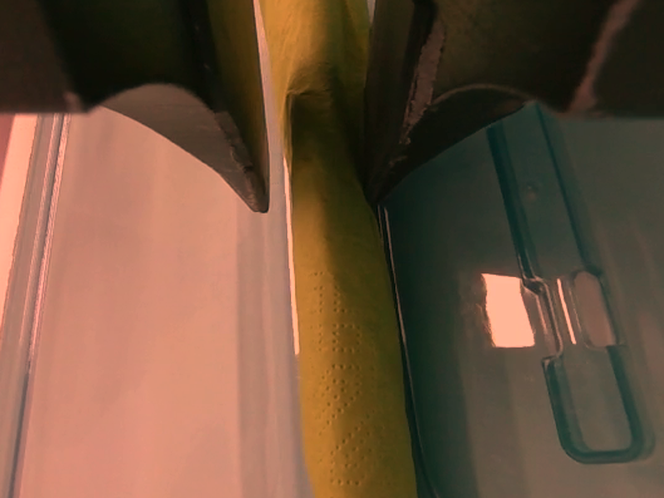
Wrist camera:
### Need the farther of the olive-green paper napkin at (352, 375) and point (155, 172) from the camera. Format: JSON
{"estimate": "point (155, 172)"}

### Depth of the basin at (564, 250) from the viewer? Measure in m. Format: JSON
{"estimate_m": 0.105}

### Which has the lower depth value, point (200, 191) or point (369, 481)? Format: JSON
{"estimate": "point (369, 481)"}

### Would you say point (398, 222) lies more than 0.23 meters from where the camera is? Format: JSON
{"estimate": false}

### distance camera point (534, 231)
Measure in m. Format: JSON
{"estimate_m": 0.111}

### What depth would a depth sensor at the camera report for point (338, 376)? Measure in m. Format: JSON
{"estimate_m": 0.106}

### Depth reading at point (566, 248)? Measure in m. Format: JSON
{"estimate_m": 0.105}

